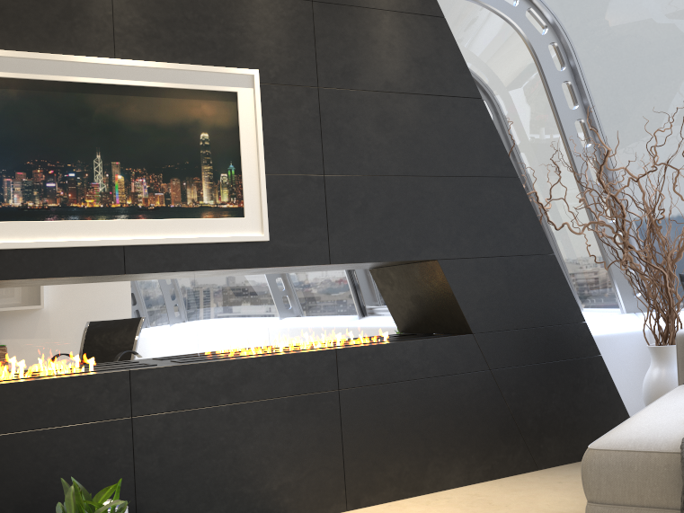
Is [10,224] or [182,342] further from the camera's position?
[182,342]

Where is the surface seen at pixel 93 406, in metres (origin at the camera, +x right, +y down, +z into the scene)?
(-1.02, 0.61, 3.30)

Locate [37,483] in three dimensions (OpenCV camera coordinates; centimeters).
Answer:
(-119, 89, 318)

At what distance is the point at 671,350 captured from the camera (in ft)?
15.6

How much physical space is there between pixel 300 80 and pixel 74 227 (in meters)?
1.28

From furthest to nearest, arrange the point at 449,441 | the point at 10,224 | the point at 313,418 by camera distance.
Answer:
the point at 449,441 > the point at 313,418 > the point at 10,224

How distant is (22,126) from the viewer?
3.25 m

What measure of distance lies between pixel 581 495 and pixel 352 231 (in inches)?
64.7

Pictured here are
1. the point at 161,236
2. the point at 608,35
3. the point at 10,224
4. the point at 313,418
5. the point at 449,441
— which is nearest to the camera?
the point at 10,224

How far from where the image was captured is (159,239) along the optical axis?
3.45m

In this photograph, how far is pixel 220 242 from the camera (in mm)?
3574

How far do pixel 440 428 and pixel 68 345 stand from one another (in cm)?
184

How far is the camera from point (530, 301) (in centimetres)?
437

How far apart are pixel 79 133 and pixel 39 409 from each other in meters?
1.13

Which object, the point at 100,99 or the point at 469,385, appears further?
the point at 469,385

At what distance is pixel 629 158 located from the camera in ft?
19.1

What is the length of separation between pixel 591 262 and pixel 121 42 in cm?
380

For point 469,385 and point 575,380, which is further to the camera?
point 575,380

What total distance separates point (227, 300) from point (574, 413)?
6.66 ft

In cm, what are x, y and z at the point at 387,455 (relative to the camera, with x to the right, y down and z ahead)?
(22, 97, 389)

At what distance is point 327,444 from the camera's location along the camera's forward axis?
3754 mm

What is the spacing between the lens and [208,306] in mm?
3930

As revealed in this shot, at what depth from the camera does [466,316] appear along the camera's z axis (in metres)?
4.17
